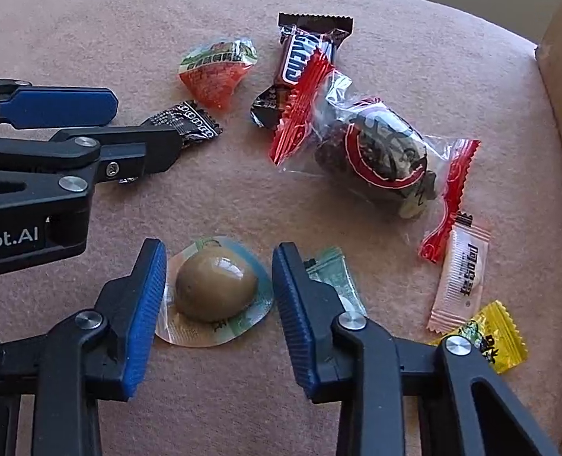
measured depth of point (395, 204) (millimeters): 134
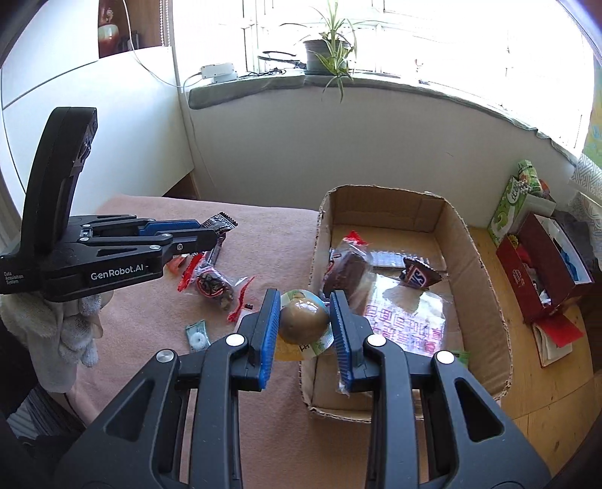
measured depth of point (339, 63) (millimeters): 400
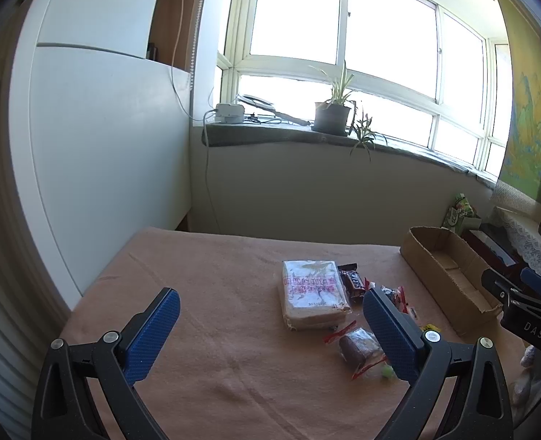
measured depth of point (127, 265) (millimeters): 343
